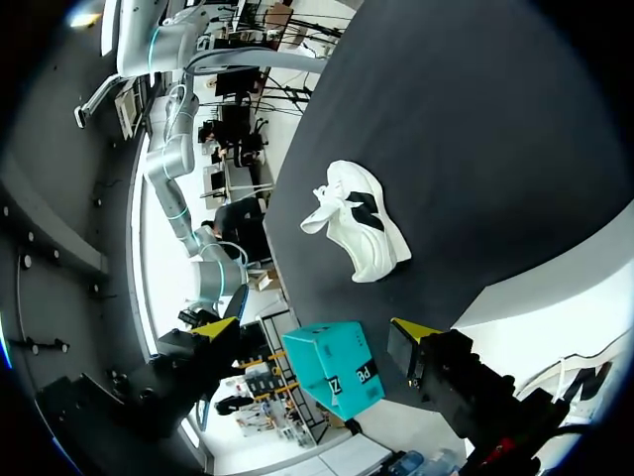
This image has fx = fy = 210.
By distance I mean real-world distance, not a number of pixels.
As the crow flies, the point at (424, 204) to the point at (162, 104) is 550.9 cm.
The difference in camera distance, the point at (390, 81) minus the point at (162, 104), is -271.0 cm.
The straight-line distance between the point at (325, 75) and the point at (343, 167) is 32.1 cm.
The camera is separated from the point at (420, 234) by 35.6 cm.
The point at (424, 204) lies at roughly 33.5 cm from the camera.
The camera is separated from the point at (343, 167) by 44.8 cm.
